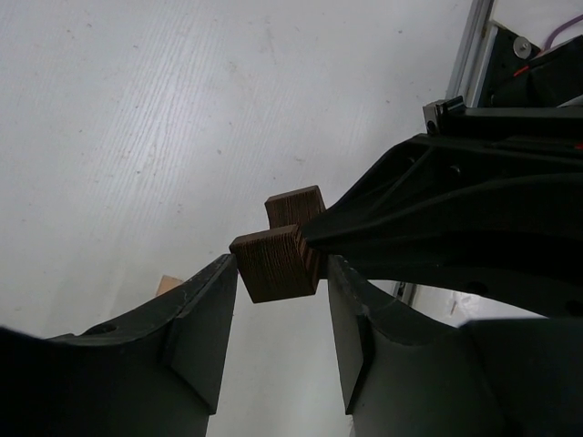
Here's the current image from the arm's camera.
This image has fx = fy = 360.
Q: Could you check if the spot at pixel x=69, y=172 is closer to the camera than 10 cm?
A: no
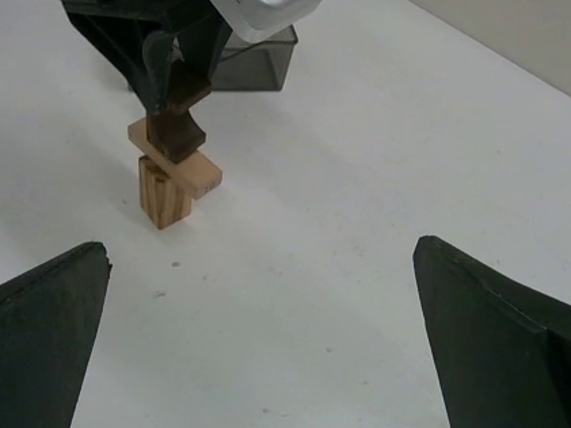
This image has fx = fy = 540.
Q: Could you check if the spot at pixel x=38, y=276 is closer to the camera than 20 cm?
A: yes
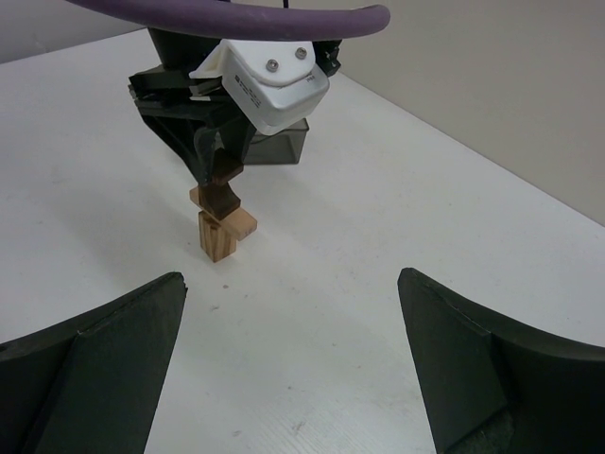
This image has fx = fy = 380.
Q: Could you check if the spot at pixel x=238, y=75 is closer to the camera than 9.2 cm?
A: no
